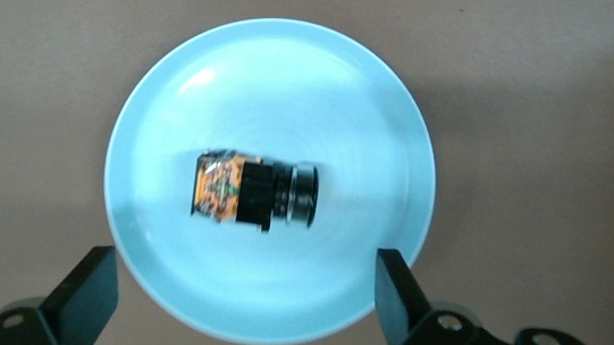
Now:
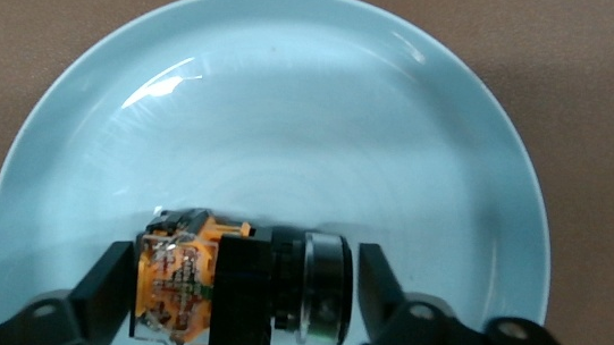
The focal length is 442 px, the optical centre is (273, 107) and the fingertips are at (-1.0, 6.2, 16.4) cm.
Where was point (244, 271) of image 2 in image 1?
[256, 180]
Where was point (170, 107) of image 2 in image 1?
[213, 87]
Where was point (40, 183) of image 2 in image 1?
[135, 131]
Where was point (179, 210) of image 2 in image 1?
[218, 149]
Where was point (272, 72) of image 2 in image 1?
[277, 68]
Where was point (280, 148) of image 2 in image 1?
[280, 114]
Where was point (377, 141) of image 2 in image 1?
[340, 113]
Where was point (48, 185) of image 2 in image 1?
[139, 132]
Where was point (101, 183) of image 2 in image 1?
[170, 130]
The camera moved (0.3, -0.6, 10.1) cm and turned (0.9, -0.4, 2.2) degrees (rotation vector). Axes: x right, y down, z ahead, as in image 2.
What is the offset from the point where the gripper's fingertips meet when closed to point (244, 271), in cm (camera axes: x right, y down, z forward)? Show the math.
Same point in image 1: (256, 180)
Lens distortion: small
Without the rotation = (256, 180) rotated by (-0.9, 0.4, -2.2) degrees = (262, 188)
Parallax in y = 188 − 271 = -83 px
Pixels from centre = 188 − 107 = 81 px
Depth = (focal length × move down − pixels from centre × move ahead) ÷ parallax = (442 × (-0.6) − 81 × 10.1) ÷ (-83) = (-265.2 − 818.1) ÷ (-83) = -1083.3 ÷ (-83) = 13.1 cm
Right of the camera = (x − centre x) × depth ÷ focal length = (244 − 273) × 13.1 ÷ 442 = -0.9 cm
Down from the camera = (y − centre y) × depth ÷ focal length = (271 − 107) × 13.1 ÷ 442 = 4.9 cm
Offset = (right, down, depth) − fingertips = (-0.9, 4.9, 13.1) − (-1.0, 6.2, 16.4) = (0.1, -1.3, -3.3) cm
Is that point where the fingertips would close? maybe
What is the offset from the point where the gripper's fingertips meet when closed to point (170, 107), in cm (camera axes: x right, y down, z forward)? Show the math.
Same point in image 1: (213, 87)
Lens distortion: small
Without the rotation = (213, 87) rotated by (-0.9, 0.4, -2.2) degrees = (216, 96)
Parallax in x = 216 − 170 = 46 px
Pixels from centre = 216 − 273 = -57 px
Depth = (focal length × move right − pixels from centre × move ahead) ÷ parallax = (442 × 0.3 − (-57) × 10.1) ÷ 46 = (132.6 − (-575.7)) ÷ 46 = 708.3 ÷ 46 = 15.4 cm
Right of the camera = (x − centre x) × depth ÷ focal length = (170 − 273) × 15.4 ÷ 442 = -3.6 cm
Down from the camera = (y − centre y) × depth ÷ focal length = (107 − 107) × 15.4 ÷ 442 = 0.0 cm
Offset = (right, down, depth) − fingertips = (-3.6, 0.0, 15.4) − (-1.0, 6.2, 16.4) = (-2.6, -6.2, -1.0) cm
Is that point where the fingertips would close? no
